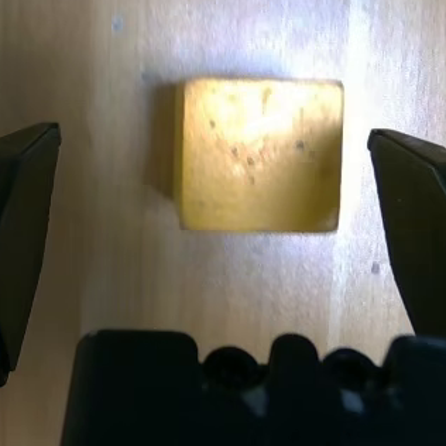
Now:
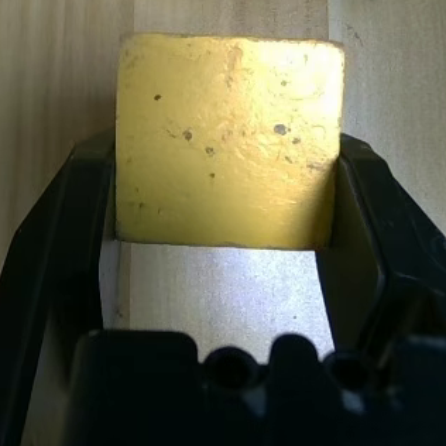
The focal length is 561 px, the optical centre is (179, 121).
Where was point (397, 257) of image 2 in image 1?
on the gripper
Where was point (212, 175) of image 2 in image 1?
moved
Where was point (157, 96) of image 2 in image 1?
moved
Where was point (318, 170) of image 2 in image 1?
moved
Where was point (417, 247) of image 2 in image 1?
on the gripper
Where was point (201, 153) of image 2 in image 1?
moved
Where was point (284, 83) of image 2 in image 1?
moved
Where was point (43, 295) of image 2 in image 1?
on the gripper
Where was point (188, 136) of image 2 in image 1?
moved
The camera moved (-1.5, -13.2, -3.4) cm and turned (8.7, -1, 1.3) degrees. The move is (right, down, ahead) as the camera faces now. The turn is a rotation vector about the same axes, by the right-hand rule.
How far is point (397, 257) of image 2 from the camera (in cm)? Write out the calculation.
Match in image 1: it moves with the camera, so can't triangulate
Depth by eye ~ 7.9 cm
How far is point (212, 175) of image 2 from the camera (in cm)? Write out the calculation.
Match in image 1: it moved, so can't triangulate
Depth by eye ~ 10.0 cm
